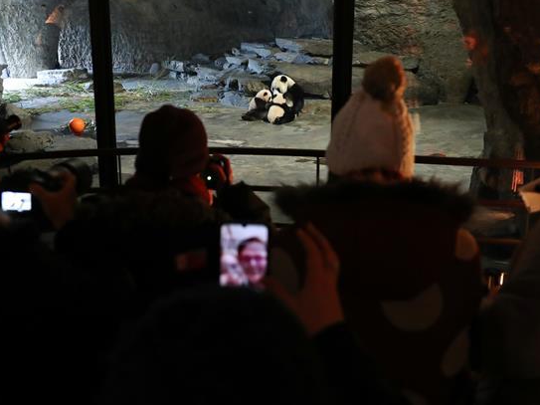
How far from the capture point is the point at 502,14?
214 inches

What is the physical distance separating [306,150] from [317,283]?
313 centimetres

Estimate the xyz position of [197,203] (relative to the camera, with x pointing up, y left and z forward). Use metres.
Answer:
(0.00, 0.18, 1.77)

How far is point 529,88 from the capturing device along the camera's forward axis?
5.49m

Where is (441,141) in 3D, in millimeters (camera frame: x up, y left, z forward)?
(866, -2421, 10228)

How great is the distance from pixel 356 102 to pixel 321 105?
8.72 m

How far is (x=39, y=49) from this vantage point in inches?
562

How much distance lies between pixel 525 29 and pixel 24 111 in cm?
784

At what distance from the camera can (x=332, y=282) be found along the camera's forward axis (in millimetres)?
1151

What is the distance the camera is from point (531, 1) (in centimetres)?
507

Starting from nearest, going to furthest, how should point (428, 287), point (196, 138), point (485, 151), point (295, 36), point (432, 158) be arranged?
point (428, 287), point (196, 138), point (432, 158), point (485, 151), point (295, 36)

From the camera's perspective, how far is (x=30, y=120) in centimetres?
1022

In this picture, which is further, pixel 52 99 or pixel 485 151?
pixel 52 99

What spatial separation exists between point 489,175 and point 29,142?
5604 mm

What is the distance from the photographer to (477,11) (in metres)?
6.18

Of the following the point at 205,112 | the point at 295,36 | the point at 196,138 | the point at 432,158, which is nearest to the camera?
the point at 196,138

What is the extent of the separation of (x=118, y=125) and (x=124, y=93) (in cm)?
180

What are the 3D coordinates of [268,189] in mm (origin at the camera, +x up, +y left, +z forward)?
(76, 13, 4115)

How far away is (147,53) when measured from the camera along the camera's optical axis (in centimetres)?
1247

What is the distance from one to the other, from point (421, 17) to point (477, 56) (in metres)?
7.19

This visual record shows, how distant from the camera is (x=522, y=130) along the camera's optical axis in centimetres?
578

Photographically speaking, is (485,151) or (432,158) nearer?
(432,158)

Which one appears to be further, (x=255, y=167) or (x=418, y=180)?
(x=255, y=167)
